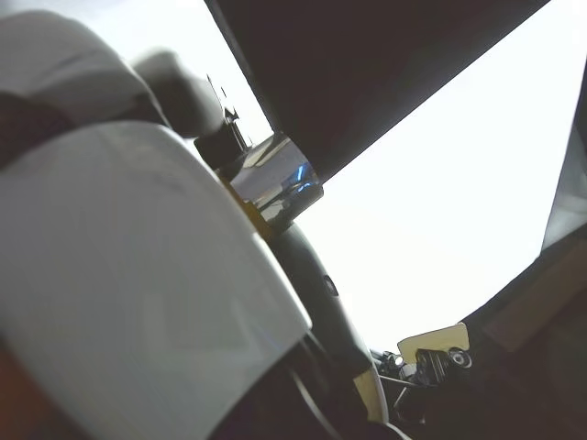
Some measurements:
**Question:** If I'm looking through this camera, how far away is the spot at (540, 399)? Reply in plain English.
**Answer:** Its depth is about 161.6 cm.

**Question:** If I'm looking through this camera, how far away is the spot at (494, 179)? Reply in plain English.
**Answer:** Its depth is about 42.6 cm.

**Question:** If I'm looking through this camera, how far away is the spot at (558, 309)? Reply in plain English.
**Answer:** Its depth is about 157.4 cm.

